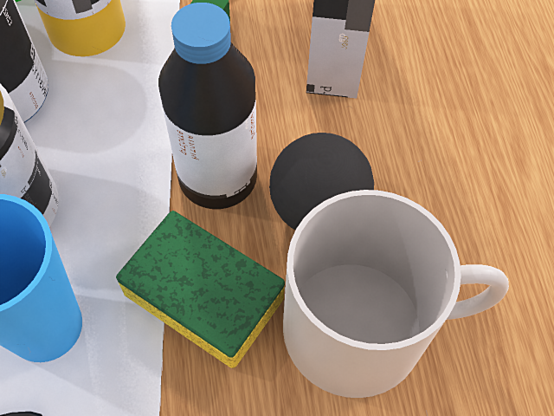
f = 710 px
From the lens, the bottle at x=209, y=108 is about 0.39 metres away.
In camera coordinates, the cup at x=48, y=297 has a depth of 0.36 metres.
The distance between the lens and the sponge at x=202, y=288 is 0.42 metres.
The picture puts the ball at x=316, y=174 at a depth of 0.42 metres.
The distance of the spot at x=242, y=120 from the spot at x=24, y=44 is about 0.17 metres.
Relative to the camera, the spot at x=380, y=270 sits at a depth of 0.46 metres.
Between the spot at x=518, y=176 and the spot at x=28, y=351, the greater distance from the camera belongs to the spot at x=518, y=176.
